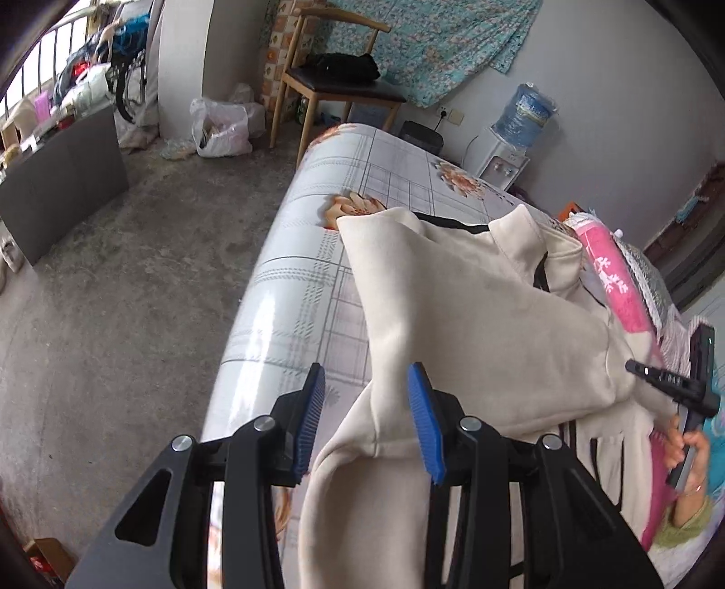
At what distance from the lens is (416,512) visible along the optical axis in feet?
0.467

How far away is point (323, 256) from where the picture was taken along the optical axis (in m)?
0.237

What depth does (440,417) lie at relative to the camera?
0.083 meters

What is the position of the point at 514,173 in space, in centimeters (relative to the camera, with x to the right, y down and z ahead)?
(91.3, -79.3, 136.1)

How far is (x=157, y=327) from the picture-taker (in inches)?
23.05

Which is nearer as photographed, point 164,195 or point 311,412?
point 311,412

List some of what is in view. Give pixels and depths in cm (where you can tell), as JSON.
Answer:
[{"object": "concrete floor", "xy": [136, 295], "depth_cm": 60.0}, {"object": "cream zip jacket", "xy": [476, 317], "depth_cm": 24.3}, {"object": "water dispenser", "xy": [516, 135]}, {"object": "wooden chair", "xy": [335, 86], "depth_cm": 72.4}, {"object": "plastic bag", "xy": [217, 131], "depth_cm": 90.1}, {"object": "dark cabinet", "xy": [63, 181]}]

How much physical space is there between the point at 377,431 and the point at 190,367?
0.604 m

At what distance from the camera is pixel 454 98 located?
1.236 meters

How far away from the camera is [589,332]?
11.11 inches

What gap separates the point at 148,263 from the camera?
656mm

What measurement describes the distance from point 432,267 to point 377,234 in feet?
0.192

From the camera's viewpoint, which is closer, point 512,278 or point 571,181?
point 512,278

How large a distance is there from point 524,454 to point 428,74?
1.727 meters

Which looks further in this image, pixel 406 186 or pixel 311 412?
pixel 406 186

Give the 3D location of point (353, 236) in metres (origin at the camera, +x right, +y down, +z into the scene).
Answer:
(-0.008, -0.060, 0.237)

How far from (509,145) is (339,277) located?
156.6 cm

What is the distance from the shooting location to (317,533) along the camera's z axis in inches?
4.62
